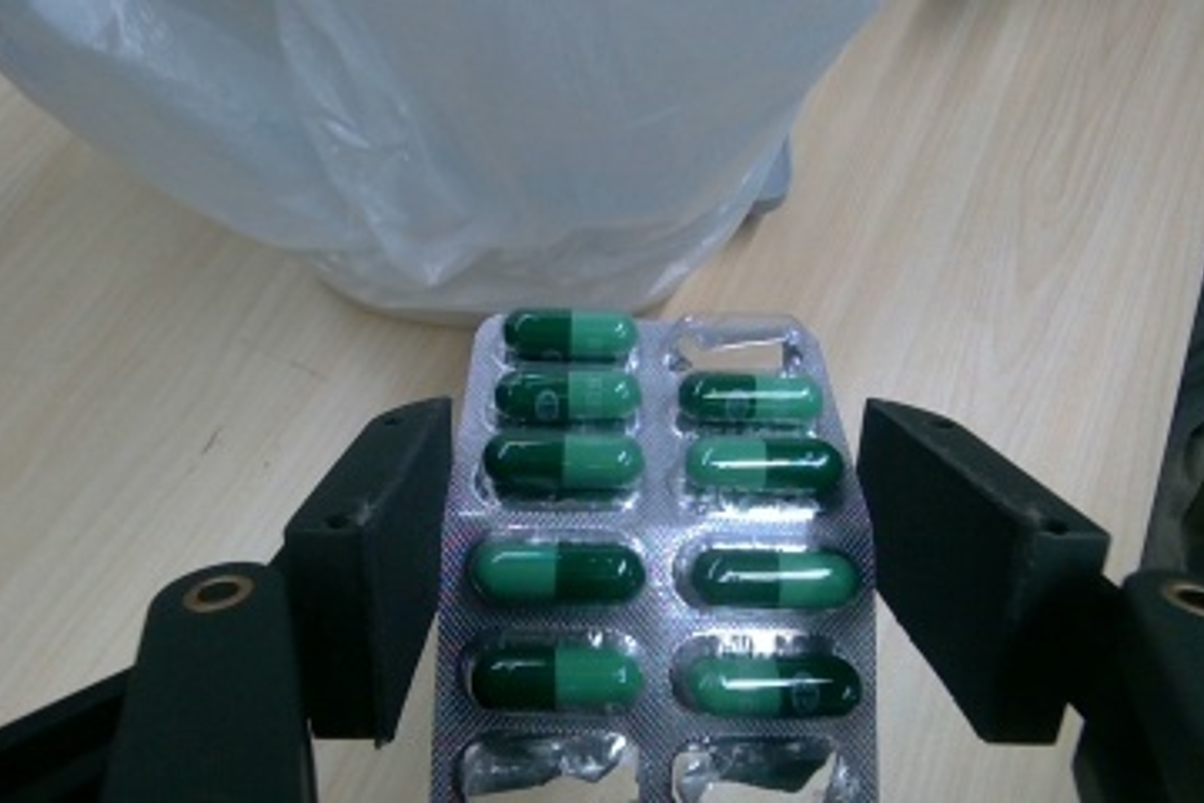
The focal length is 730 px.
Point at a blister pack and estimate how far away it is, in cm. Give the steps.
Pixel: (657, 674)
Edge pixels: (442, 553), (870, 558)
Apparent size = √((870 - 442)² + (558 - 553)²) = 428 px
True size ≈ 4.9 cm
Depth = focal length · true size / apparent size = 730 · 4.9 / 428 = 8.4 cm
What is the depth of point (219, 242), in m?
0.326
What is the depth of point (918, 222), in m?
0.329
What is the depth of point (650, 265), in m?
0.248
